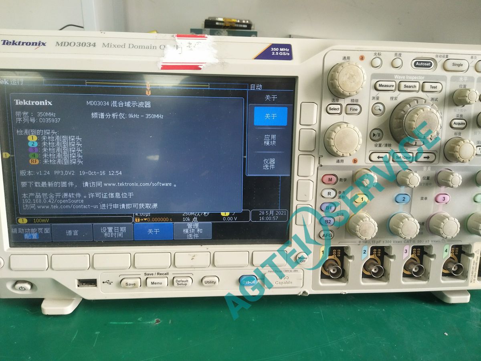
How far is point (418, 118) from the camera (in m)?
0.240
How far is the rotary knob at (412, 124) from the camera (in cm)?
24.8
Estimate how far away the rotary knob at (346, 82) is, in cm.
24.2
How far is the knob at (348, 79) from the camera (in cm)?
24.2
